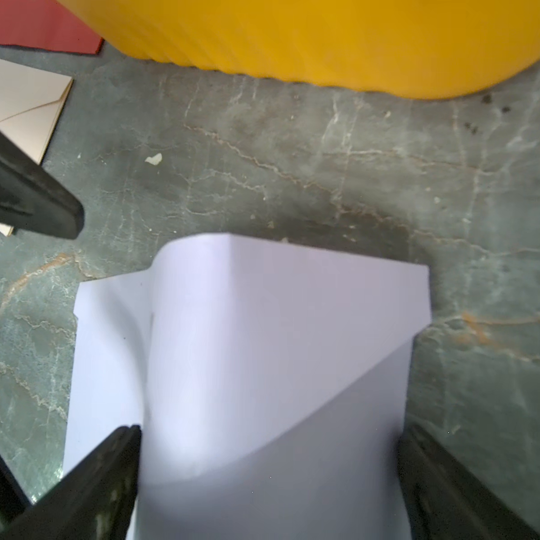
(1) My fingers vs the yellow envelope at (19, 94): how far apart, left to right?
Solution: left: 19.2 centimetres
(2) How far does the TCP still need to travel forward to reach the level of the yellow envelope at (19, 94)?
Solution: 19.5 centimetres
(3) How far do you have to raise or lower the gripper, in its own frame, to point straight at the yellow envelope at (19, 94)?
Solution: up: 9.6 centimetres
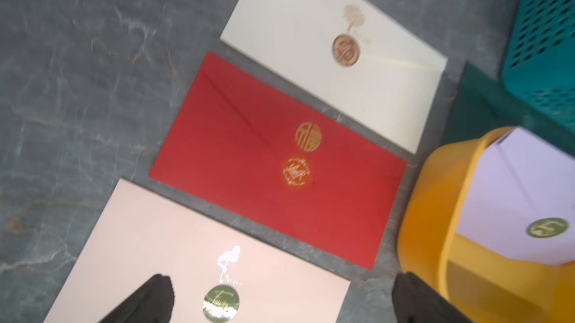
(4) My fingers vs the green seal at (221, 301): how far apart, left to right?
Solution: left: 5.1 centimetres
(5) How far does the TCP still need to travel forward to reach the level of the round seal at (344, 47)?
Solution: 19.2 centimetres
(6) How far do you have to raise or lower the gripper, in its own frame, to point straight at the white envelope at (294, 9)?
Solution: up: 9.6 centimetres
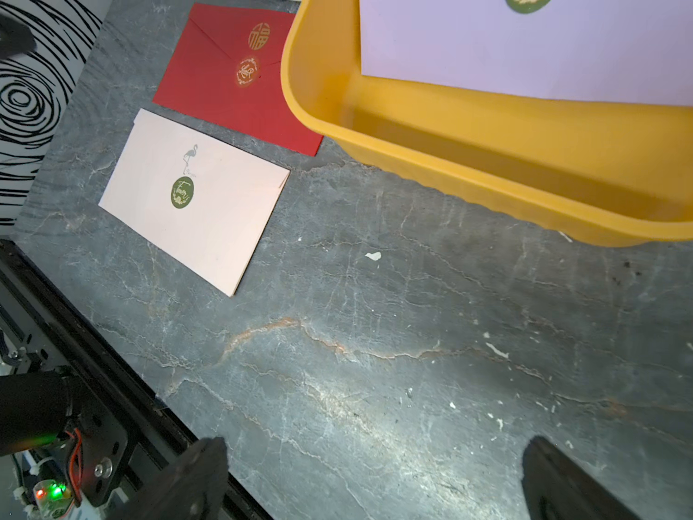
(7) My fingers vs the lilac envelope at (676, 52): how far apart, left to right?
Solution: right: 14.5 centimetres
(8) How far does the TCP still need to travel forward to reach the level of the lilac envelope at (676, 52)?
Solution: 11.7 centimetres
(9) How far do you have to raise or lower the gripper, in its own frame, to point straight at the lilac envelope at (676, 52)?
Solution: up: 11.1 centimetres
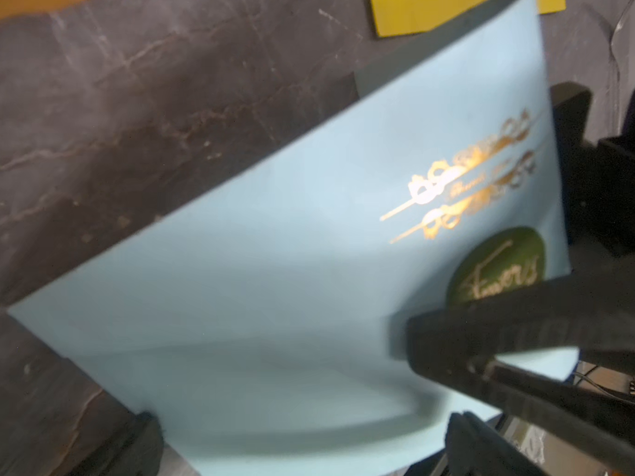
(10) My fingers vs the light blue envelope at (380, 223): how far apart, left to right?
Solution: right: 1.9 centimetres
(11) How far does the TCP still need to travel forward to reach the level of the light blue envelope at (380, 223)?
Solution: 0.7 centimetres
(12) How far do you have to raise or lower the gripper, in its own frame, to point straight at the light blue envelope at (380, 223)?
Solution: up: 6.0 centimetres
